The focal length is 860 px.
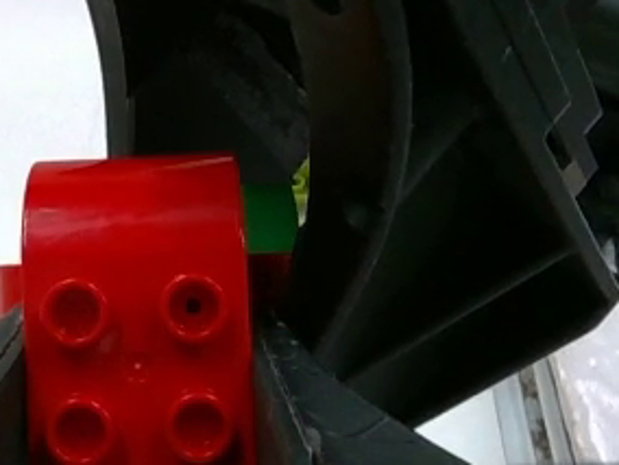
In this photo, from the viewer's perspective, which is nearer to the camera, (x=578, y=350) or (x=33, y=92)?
(x=578, y=350)

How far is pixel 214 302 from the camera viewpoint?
11.7 cm

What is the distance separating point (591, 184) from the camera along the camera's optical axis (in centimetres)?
53.2

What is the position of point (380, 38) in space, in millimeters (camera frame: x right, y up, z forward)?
(8, 24, 106)

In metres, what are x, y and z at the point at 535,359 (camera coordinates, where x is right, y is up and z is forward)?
(0.042, -0.024, 0.169)

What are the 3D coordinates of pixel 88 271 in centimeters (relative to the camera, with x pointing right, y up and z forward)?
(-3.1, -0.5, 11.6)

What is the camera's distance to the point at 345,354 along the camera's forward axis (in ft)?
0.506

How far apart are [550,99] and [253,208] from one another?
0.236ft

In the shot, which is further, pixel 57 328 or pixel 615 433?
pixel 615 433

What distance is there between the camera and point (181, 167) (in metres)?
0.129

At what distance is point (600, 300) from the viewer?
16.6cm

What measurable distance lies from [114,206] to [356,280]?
4.0cm

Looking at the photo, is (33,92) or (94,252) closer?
(94,252)

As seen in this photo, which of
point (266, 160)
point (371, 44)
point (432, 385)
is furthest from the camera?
point (266, 160)

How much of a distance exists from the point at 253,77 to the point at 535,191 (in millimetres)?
78

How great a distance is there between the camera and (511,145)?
0.133 m

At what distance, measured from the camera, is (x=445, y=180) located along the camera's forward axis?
0.485 feet

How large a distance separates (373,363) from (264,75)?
0.248ft

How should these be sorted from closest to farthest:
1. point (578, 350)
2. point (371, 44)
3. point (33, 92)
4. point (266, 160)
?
point (371, 44)
point (266, 160)
point (578, 350)
point (33, 92)

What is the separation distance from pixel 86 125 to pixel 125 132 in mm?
386

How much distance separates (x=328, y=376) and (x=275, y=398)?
0.011 metres

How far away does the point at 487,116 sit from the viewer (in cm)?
12.9

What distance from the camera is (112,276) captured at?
0.116 m
